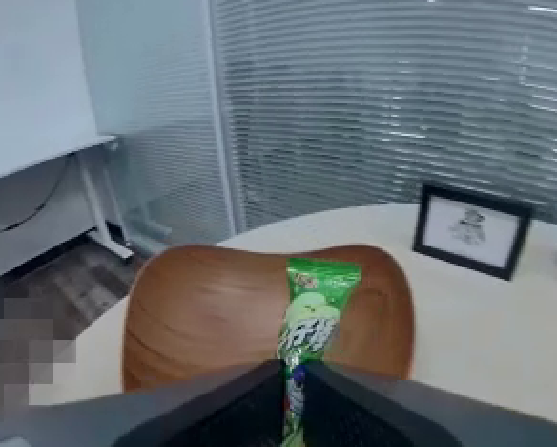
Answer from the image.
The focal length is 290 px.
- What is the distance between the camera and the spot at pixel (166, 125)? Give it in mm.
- About 1191 millimeters
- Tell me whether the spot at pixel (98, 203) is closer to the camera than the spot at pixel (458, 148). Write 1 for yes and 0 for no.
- 0
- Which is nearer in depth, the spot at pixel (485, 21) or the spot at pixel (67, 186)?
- The spot at pixel (485, 21)
